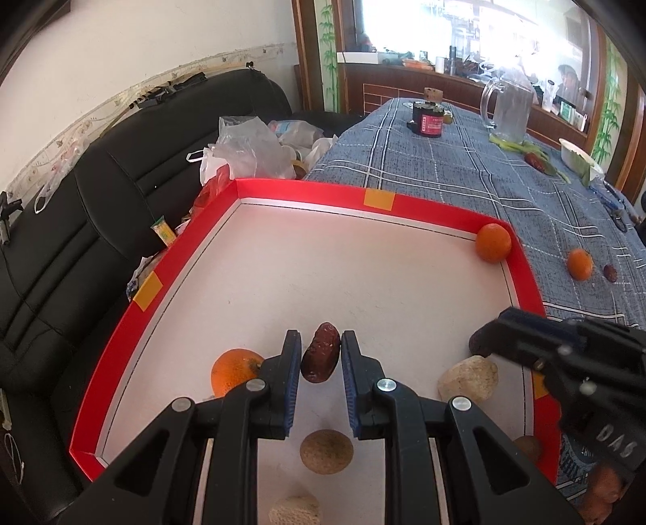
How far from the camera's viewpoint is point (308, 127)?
86.2cm

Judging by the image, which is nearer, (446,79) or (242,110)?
(446,79)

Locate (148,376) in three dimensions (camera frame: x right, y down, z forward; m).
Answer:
(-0.108, 0.065, 0.119)

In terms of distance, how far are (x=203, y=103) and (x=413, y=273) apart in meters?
1.04

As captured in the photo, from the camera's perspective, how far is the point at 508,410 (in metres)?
0.10

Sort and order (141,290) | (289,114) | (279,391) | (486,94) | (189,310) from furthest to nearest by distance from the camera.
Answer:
(289,114)
(486,94)
(189,310)
(141,290)
(279,391)

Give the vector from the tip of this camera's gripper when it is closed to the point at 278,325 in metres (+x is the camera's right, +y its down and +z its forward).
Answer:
(-0.025, -0.003, 0.017)

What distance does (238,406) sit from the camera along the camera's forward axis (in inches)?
2.61

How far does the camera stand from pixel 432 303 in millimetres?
156

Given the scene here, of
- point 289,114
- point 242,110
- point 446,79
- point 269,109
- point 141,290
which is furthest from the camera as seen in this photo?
point 289,114

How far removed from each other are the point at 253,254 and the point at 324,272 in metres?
0.06

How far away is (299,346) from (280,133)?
914mm

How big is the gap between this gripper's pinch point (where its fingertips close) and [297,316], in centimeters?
2.7

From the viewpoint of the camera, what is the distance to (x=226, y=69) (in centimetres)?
88.0

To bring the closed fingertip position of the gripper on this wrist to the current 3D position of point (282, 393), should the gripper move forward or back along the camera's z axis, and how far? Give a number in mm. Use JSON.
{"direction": "back", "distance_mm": 54}

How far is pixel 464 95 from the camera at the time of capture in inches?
27.14

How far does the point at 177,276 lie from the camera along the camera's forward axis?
0.16 meters

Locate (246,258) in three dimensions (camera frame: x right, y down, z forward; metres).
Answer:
(-0.056, -0.011, 0.183)

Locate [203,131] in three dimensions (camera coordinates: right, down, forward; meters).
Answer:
(-0.459, -0.554, 0.783)

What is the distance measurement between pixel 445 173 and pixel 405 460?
0.32 metres

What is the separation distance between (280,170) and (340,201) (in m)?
0.55

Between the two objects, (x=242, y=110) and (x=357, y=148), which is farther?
(x=242, y=110)

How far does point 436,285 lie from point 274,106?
121.0 cm

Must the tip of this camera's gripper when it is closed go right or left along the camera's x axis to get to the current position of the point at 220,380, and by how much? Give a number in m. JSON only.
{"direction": "left", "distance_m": 0.044}

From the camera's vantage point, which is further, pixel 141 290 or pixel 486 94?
pixel 486 94

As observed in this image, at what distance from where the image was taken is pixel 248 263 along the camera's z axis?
0.18 meters

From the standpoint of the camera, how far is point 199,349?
0.443 ft
